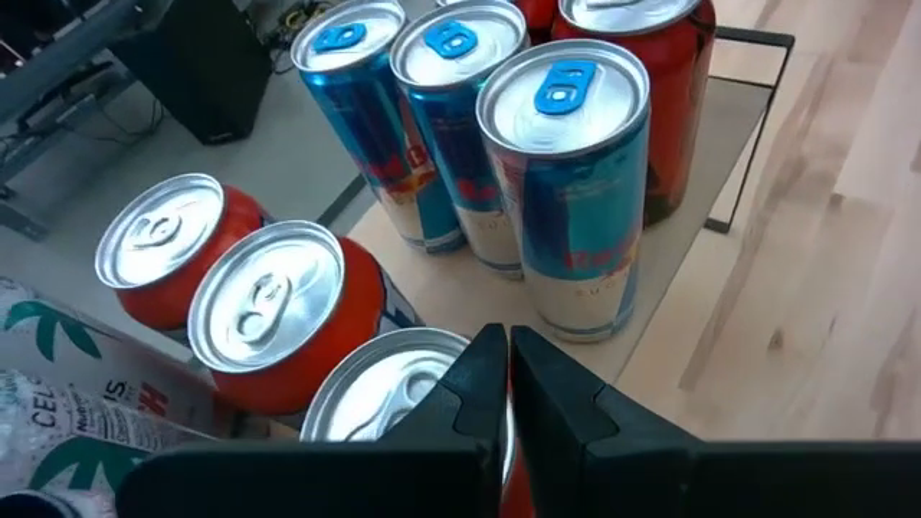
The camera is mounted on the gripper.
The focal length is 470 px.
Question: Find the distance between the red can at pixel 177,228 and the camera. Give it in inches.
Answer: 7 inches.

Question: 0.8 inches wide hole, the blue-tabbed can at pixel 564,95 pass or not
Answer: No.

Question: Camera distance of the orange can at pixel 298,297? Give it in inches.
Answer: 6 inches.

